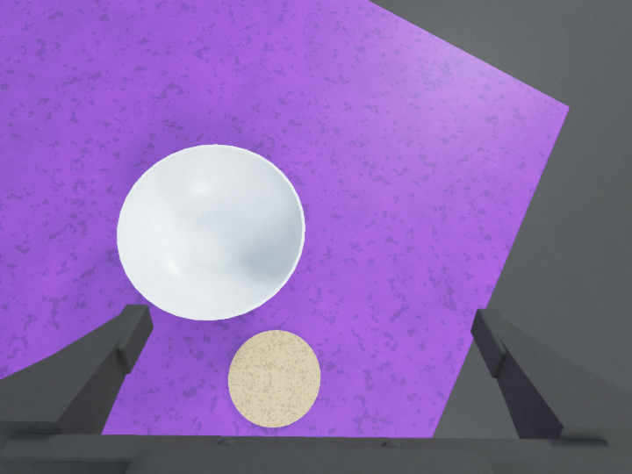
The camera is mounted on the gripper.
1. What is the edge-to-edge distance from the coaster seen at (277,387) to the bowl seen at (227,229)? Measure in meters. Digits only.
0.044
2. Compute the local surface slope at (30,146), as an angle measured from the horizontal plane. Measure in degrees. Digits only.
0
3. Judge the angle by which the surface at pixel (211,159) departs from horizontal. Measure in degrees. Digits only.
65
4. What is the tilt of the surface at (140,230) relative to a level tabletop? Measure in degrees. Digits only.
57
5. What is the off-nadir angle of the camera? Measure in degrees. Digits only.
17
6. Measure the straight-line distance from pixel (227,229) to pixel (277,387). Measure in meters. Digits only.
0.193
